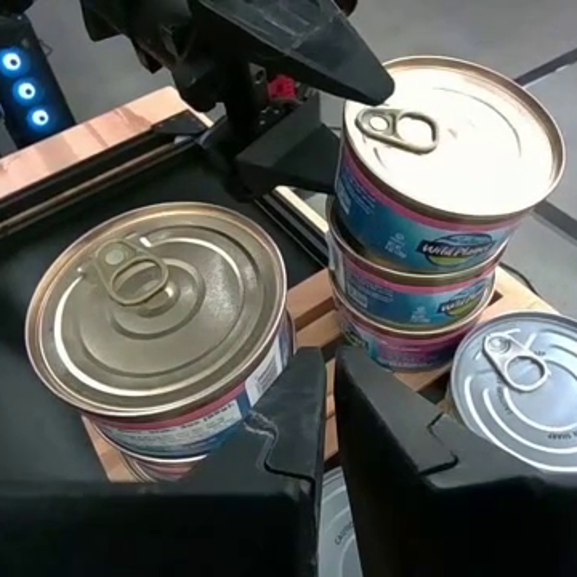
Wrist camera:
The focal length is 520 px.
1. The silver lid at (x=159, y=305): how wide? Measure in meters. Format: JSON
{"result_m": 0.083}
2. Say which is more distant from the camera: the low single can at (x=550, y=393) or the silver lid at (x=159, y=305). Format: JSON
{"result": "low single can"}
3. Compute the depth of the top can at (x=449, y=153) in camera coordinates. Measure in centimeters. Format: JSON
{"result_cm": 19.2}
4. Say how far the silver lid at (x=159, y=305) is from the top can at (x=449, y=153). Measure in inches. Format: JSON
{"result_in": 4.6}
